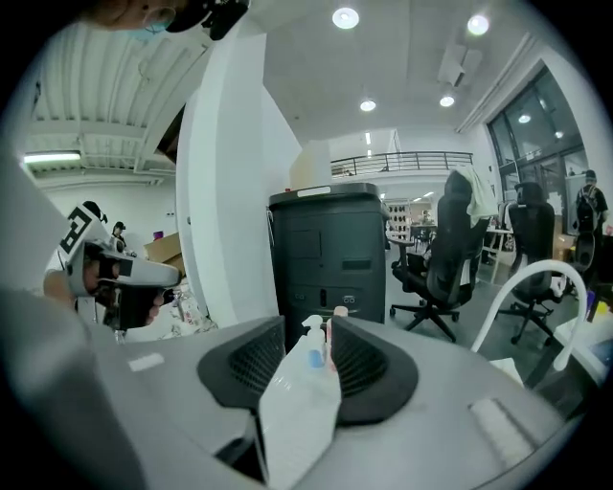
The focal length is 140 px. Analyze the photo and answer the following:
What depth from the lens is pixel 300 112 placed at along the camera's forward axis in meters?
4.10

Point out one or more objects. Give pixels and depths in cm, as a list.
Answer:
- spray bottle (313, 336): 34.0 cm

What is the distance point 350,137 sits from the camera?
493.5cm

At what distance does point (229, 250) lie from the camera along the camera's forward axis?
43.5 cm

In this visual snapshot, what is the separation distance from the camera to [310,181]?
1584mm

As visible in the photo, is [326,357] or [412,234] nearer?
[326,357]

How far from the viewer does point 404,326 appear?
3.193ft

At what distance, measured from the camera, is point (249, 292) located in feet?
1.67

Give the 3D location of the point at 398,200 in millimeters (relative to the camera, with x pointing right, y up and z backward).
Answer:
(3701, 1793, -5077)

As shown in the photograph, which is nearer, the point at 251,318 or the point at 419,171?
the point at 251,318

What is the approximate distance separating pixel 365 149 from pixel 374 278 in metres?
6.24

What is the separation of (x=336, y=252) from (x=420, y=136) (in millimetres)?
6568

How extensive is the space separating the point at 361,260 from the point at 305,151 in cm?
167.3

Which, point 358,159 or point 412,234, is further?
point 358,159

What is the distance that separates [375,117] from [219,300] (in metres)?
6.42

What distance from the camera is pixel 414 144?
3.95 metres

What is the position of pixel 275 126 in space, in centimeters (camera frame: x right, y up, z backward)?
(-53.8, 206.2, -207.2)

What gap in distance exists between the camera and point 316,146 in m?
1.52
